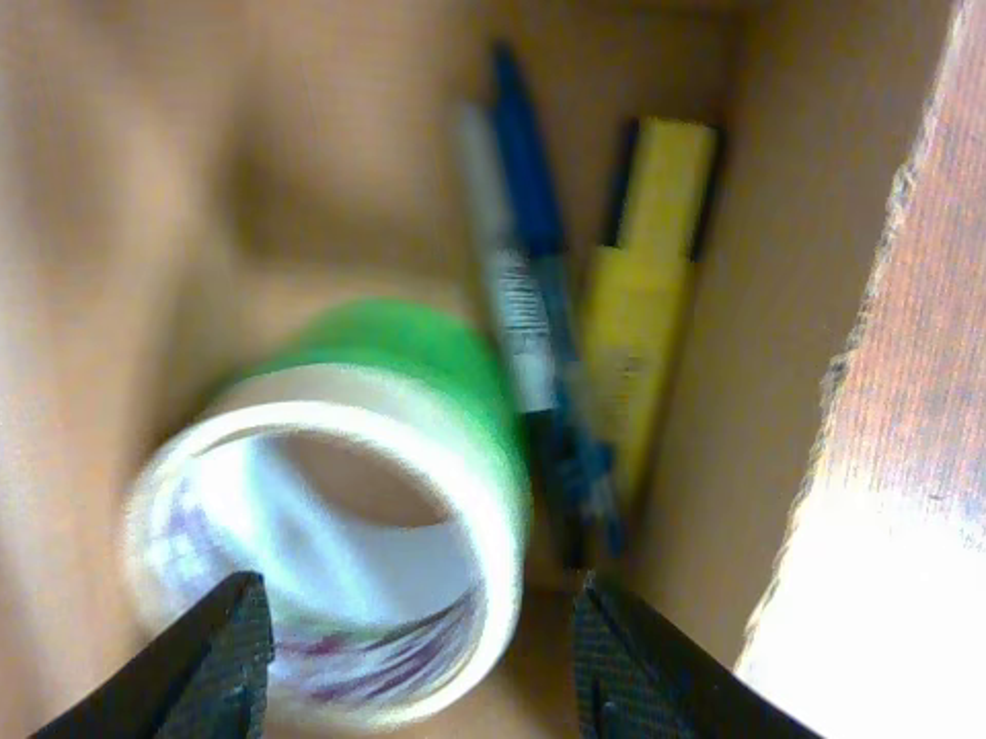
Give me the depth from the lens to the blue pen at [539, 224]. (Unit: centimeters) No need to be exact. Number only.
18
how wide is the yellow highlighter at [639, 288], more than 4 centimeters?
No.
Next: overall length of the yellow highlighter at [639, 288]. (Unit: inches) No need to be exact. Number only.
3
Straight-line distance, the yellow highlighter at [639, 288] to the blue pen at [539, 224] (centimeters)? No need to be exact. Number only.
3
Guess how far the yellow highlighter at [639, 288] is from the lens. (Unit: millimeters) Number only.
179
